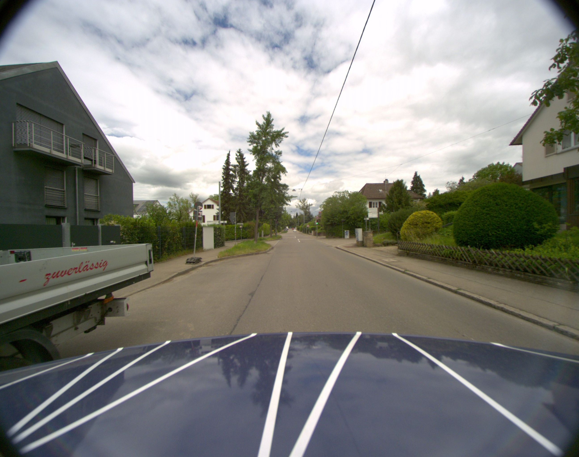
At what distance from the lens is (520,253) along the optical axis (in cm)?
623

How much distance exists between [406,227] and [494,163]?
145 feet

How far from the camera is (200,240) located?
13.7 metres

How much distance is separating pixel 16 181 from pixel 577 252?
2235cm

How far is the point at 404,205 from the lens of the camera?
2887 cm

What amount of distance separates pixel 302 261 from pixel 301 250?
501cm

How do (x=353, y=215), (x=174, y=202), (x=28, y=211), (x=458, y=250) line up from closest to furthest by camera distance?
1. (x=458, y=250)
2. (x=28, y=211)
3. (x=353, y=215)
4. (x=174, y=202)

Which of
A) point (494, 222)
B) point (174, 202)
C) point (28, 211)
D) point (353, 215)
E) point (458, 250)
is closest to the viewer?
point (494, 222)

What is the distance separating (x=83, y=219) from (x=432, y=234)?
70.5 feet

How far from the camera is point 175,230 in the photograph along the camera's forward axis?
1105 centimetres

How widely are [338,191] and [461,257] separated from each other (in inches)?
984

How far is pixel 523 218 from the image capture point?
6.20 m

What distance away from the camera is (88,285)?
6.75 ft

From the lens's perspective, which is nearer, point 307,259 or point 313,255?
point 307,259

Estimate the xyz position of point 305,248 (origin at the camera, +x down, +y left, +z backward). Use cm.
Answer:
(148, -125, -1697)

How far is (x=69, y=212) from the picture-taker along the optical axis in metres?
12.4

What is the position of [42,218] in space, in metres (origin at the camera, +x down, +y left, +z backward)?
(-0.69, 13.53, -11.07)

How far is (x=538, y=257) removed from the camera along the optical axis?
229 inches

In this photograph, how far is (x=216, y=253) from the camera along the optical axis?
1395cm

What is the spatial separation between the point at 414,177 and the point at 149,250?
62.6 meters

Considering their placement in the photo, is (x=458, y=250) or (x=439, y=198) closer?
(x=458, y=250)

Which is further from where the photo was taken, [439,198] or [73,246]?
[439,198]

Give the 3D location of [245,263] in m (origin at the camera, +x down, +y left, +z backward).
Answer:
(1.69, 2.36, -10.53)
